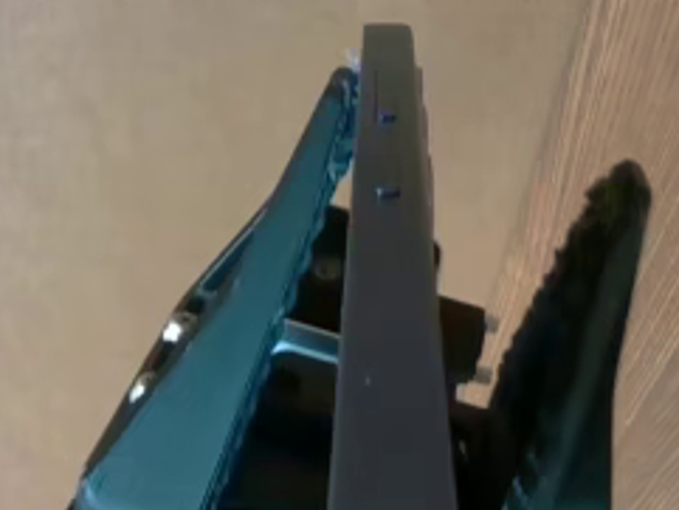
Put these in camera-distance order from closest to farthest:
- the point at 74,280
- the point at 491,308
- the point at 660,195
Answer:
the point at 660,195 → the point at 74,280 → the point at 491,308

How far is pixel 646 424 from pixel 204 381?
409 mm

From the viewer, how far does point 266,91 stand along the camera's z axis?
0.481 meters

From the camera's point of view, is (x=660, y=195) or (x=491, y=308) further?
(x=491, y=308)

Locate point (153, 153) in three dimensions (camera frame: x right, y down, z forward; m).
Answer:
(-0.096, -0.052, 0.494)

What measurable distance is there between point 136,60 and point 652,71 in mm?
246

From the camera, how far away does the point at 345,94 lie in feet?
0.479

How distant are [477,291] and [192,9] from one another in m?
0.317

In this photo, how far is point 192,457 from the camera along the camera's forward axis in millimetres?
148

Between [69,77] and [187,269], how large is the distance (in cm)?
15.7

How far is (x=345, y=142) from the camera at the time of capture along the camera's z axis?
5.74 inches

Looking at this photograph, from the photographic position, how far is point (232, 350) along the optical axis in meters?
0.146

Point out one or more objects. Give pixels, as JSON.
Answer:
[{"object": "phone", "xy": [376, 390]}]

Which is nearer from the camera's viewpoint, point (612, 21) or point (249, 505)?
point (249, 505)

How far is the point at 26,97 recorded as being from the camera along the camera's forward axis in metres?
0.447

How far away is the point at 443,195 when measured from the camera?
578 mm

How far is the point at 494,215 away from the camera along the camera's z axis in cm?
60.6

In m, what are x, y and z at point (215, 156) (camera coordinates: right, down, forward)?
(-0.065, -0.052, 0.507)
